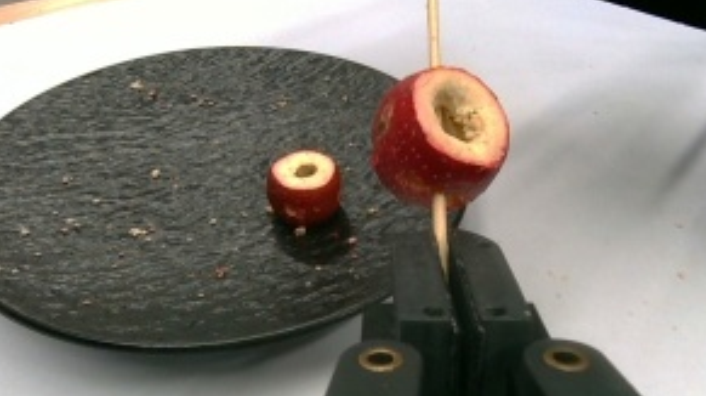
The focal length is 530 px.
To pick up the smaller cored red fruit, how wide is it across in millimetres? 31 millimeters.
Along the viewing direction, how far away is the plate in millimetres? 202 millimeters.
